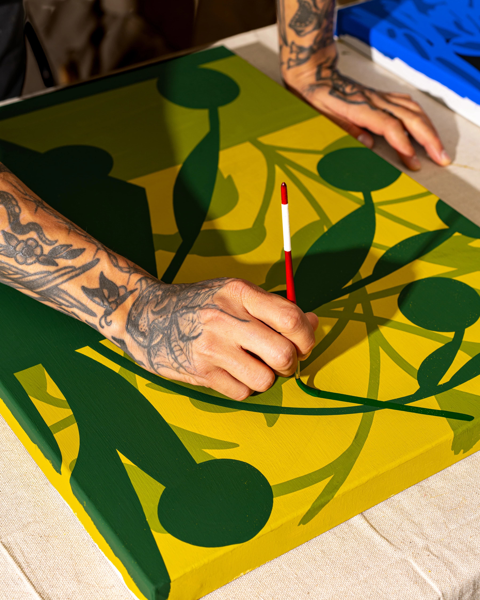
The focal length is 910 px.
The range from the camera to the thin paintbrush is 72.3 cm.
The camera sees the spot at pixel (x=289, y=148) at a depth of 103.4 cm.
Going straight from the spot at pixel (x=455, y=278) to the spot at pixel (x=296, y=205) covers 18.7 cm.
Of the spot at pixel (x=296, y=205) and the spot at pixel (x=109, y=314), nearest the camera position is the spot at pixel (x=109, y=314).
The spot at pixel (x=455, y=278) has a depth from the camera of 86.8 cm.
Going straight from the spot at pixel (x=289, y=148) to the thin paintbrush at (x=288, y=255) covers 34.1 cm.
